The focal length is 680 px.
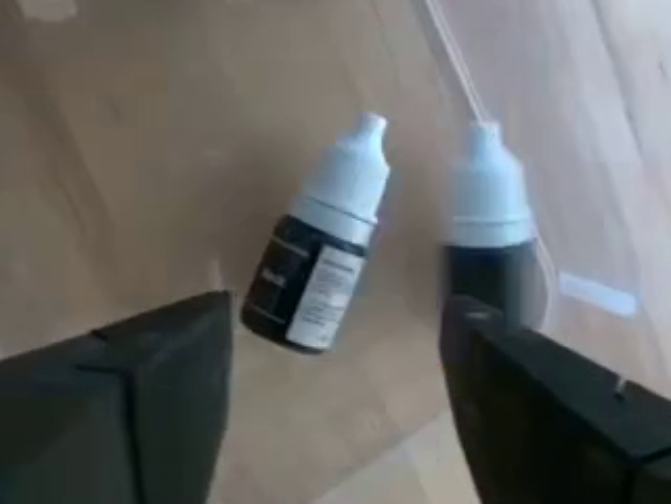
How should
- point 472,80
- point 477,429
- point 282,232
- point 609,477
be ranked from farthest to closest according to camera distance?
point 472,80, point 282,232, point 477,429, point 609,477

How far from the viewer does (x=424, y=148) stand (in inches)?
6.21

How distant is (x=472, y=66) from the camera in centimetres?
15.7

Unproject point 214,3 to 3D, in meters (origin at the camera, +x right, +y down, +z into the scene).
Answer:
(-0.025, -0.051, 0.134)

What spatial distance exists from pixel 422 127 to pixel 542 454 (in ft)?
0.307

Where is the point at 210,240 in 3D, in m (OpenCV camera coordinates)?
(-0.027, -0.003, 0.145)

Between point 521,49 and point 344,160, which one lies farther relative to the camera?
point 521,49

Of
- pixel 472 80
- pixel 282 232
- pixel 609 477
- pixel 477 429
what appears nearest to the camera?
pixel 609 477

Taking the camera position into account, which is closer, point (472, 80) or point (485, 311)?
point (485, 311)

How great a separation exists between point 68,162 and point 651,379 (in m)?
0.163

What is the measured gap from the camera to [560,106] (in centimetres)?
16.8

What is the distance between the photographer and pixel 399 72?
151mm

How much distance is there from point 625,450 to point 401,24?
0.358 ft

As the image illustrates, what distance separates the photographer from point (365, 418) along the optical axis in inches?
6.64

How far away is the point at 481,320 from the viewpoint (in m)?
0.097

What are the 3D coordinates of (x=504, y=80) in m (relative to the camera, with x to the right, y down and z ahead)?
(0.039, -0.040, 0.161)

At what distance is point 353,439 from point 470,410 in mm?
78

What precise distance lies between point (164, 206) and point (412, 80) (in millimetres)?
62

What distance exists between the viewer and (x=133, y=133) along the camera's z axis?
5.29 inches

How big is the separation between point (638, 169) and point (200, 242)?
0.374 ft

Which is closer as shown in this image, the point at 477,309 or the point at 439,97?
the point at 477,309

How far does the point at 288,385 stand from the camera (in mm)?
159

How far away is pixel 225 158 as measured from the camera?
0.142 meters
